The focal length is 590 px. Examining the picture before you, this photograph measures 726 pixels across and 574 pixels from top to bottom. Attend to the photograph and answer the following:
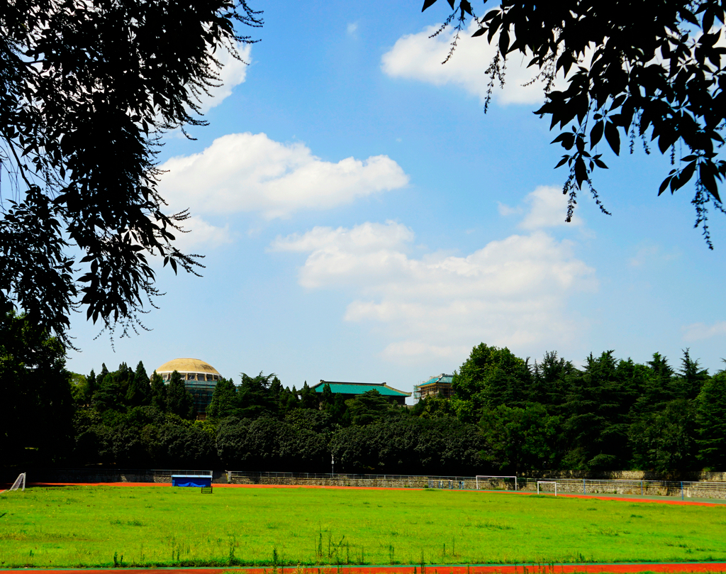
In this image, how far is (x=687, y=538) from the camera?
65.6 ft

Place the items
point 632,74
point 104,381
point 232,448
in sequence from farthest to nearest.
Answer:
point 104,381, point 232,448, point 632,74

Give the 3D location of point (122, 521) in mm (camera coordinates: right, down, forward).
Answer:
(-9073, 8819, 22062)

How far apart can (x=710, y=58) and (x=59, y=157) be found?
22.2 ft

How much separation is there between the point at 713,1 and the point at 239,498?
40.8 m

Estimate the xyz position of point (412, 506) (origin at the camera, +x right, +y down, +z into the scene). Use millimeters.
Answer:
(2863, 12591, 33531)

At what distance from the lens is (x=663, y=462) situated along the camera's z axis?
49031 mm

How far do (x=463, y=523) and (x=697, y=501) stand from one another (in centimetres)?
2958

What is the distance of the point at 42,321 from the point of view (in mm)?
7059

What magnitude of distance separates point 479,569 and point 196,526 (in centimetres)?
1224

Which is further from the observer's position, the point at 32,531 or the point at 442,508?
the point at 442,508

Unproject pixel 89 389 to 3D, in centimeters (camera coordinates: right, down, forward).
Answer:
(-3578, 1337, 7662)

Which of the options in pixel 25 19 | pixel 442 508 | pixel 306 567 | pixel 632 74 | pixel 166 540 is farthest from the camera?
pixel 442 508

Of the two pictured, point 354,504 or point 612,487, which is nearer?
point 354,504

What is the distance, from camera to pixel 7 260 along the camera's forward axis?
22.1ft

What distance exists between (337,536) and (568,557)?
7.25m

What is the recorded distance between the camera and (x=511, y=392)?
72.8 metres

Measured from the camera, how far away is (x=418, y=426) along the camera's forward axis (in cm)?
6506

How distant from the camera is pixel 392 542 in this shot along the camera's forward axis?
1773 centimetres

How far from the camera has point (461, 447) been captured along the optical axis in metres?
62.3

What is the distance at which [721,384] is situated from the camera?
49062mm

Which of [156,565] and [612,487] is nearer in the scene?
[156,565]

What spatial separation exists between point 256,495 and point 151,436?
24249 millimetres
